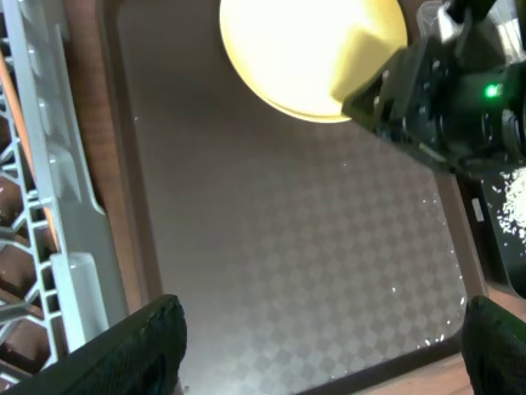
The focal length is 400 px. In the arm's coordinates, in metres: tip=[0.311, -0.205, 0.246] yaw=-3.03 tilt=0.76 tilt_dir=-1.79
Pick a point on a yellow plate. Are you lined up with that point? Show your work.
Yellow plate: pixel (311, 20)
Where the gripper would land if lowered straight down: (227, 290)
Offset right in the picture: about 0.064 m
Offset up in the picture: about 0.264 m
Picture right, in the arm's axes = (cos(yaw), sin(yaw)) = (cos(-3.03), sin(-3.03)) = (-0.994, -0.111)
Picture up, in the arm's axes = (-sin(yaw), cos(yaw)) = (0.111, -0.994)
Move = offset right * picture right + offset up * picture up = 0.064 * (-0.994, -0.111) + 0.264 * (0.111, -0.994) = (-0.034, -0.270) m
Target = tip + move = (0.311, -0.205) + (-0.034, -0.270) = (0.277, -0.475) m
Length of the move = sqrt((-0.034)^2 + (-0.270)^2) = 0.272 m
Lined up (within 0.02 m)? 0.272 >= 0.02, so no
